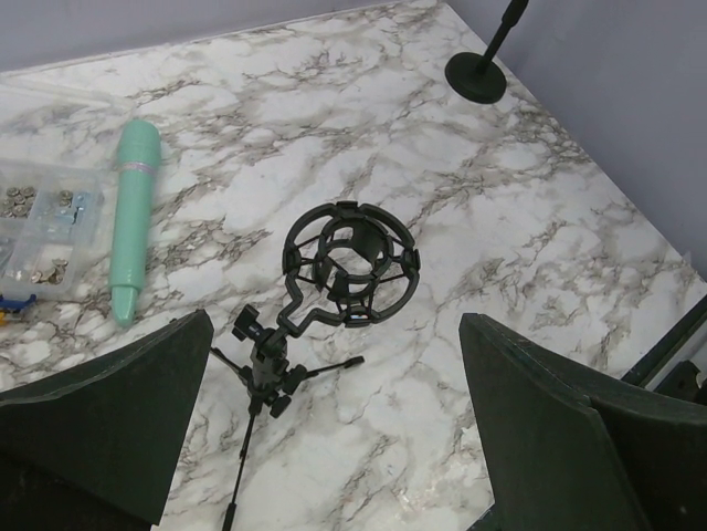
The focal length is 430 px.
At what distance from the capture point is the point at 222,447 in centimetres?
39.9

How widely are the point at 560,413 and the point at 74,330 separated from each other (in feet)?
1.49

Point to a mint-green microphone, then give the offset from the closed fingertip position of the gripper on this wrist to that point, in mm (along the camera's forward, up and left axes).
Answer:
(133, 210), offset (296, 81, 225)

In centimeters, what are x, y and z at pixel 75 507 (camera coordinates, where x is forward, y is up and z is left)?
(7.7, -4.3, 5.1)

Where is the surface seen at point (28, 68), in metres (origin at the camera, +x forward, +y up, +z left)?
(0.530, 0.251, 0.407)

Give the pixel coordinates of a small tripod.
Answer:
(351, 263)

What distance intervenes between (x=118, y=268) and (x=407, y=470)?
34.8 cm

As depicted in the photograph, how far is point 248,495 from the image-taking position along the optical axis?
387mm

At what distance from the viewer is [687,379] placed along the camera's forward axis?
0.56 meters

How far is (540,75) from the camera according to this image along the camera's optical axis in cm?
77.5

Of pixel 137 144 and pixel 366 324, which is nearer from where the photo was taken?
pixel 366 324

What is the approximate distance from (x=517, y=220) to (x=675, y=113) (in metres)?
0.29

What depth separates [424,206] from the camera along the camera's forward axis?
1.932 ft

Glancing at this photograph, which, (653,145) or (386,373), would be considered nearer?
(386,373)

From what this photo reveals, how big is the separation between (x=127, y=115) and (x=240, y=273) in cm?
25.6

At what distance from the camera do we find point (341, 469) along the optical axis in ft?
1.36

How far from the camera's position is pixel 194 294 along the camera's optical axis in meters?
0.46

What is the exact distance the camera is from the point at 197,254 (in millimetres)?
476

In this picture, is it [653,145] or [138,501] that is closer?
[138,501]
